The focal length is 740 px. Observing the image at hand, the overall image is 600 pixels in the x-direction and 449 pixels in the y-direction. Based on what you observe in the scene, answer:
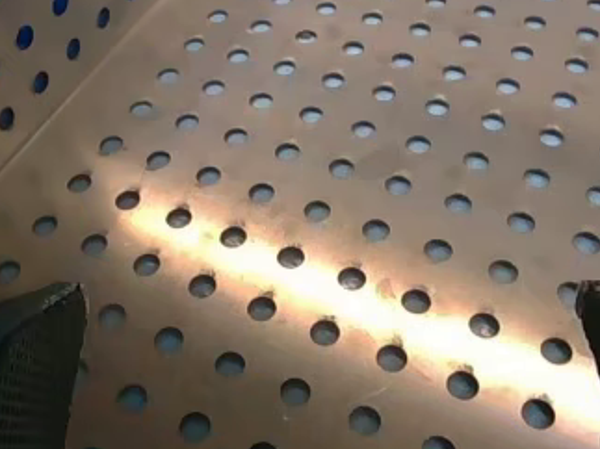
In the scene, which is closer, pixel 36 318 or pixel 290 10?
pixel 36 318

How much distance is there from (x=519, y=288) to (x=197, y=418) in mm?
79

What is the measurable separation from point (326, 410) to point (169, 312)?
0.043 metres

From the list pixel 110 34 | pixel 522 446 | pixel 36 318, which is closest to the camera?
pixel 36 318

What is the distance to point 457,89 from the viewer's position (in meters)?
0.213

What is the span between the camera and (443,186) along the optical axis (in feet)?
0.630

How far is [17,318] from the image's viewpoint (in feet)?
0.263

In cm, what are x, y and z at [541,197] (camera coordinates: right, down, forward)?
(6.1, -0.7, 19.0)

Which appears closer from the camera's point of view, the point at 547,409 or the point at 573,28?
the point at 547,409

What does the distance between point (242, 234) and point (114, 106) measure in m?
0.061

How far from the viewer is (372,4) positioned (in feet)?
0.780

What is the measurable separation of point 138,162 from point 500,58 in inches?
4.35

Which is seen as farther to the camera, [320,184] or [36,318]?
[320,184]

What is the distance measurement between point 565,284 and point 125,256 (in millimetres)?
104

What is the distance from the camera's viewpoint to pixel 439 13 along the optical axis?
234 millimetres

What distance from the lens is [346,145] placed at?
0.201m

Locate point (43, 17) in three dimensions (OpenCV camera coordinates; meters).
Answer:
(-0.068, -0.055, 0.191)

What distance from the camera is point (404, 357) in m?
0.164

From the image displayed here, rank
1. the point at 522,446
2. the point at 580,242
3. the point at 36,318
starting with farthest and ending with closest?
the point at 580,242 → the point at 522,446 → the point at 36,318

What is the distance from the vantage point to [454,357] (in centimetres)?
16.3

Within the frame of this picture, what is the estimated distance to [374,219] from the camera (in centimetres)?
18.6

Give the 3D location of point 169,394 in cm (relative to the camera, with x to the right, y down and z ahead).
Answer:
(-2.8, 3.7, 15.7)

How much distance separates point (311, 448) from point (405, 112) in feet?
0.329
